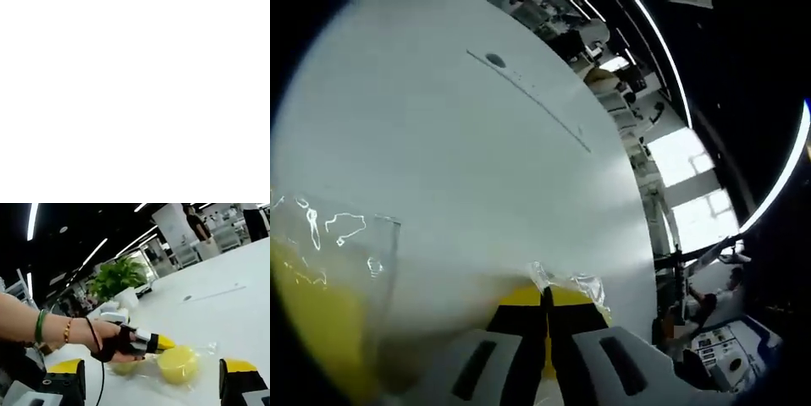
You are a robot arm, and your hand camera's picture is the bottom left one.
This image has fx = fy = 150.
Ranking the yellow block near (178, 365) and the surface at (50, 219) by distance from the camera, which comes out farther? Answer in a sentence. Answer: Seen from the camera, of the yellow block near (178, 365) and the surface at (50, 219) the further one is the surface at (50, 219).
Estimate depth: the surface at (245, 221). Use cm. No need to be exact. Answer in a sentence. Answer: Looking through the camera, the surface at (245, 221) is about 169 cm away.
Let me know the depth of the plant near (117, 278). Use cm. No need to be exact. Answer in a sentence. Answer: The depth of the plant near (117, 278) is 87 cm.
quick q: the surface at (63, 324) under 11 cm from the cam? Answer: No.
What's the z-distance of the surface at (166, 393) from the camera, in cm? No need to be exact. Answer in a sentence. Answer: The estimated depth of the surface at (166, 393) from the camera is 24 cm.
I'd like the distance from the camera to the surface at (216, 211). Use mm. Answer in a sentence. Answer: The distance from the camera to the surface at (216, 211) is 4351 mm.
